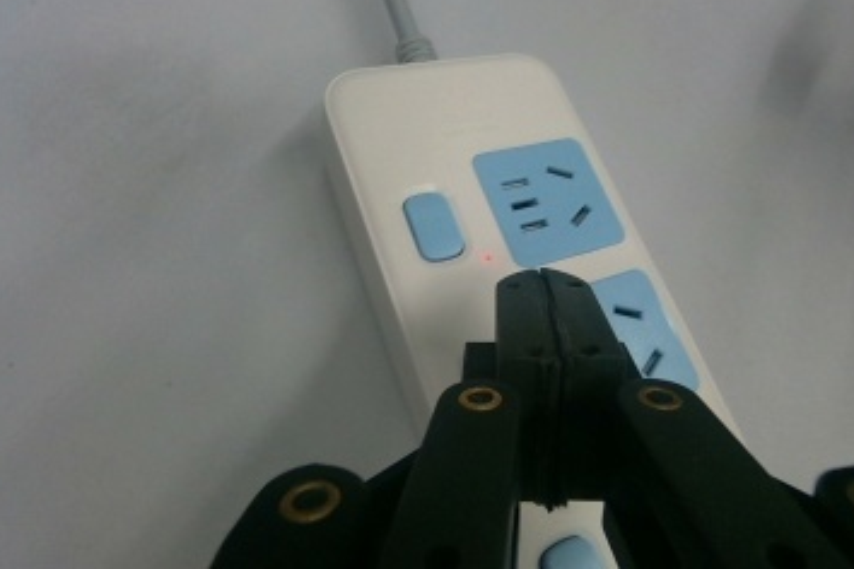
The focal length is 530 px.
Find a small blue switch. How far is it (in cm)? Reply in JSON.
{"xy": [437, 237], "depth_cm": 12.7}
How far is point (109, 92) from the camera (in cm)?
14.7
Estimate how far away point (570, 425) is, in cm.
7.6
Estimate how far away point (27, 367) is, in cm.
11.7
